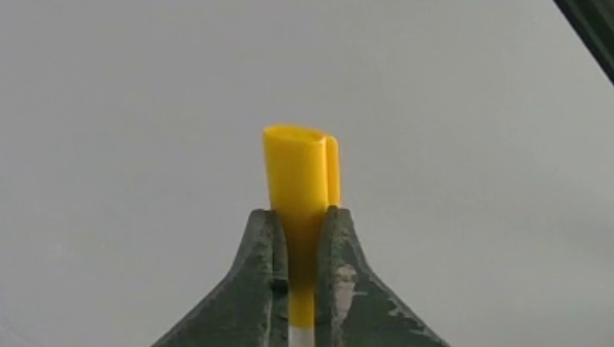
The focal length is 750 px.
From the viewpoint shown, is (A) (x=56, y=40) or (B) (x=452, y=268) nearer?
(A) (x=56, y=40)

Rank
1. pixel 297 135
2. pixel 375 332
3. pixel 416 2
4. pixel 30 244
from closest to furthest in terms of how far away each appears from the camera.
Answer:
pixel 375 332, pixel 297 135, pixel 30 244, pixel 416 2

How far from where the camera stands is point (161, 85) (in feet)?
2.56

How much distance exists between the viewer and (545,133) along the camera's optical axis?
0.85m

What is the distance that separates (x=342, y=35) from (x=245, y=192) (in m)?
0.20

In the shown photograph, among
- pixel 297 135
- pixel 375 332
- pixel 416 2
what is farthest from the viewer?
pixel 416 2

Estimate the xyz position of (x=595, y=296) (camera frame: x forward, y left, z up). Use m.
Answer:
(0.861, -0.333, -0.140)

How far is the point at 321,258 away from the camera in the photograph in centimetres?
11.8

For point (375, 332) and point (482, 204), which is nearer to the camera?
point (375, 332)

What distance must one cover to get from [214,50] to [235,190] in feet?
0.49

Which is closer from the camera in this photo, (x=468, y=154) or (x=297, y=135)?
(x=297, y=135)

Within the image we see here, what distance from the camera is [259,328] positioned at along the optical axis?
3.56 inches

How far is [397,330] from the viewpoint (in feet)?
0.29

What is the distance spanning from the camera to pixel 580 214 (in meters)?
0.86

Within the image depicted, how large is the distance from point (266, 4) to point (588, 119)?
0.40 metres

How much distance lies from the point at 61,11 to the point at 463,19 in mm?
436

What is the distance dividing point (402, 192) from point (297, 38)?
0.20m

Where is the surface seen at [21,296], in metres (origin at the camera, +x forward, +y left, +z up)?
(0.763, 0.289, -0.123)

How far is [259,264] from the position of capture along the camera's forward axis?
11.3 cm

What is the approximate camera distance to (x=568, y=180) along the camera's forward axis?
2.801ft

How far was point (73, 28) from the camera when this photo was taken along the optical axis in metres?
0.77

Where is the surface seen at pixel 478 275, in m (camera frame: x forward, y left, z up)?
(0.837, -0.192, -0.113)

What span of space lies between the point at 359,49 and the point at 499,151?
0.643ft
